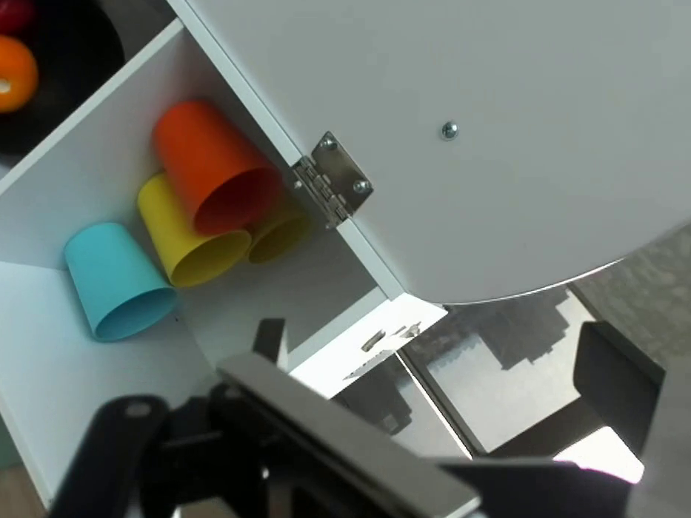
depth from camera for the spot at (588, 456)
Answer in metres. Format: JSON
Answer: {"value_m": 2.997}
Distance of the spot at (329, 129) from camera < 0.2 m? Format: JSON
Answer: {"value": false}
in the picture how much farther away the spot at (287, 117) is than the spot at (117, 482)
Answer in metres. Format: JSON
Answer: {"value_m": 0.228}
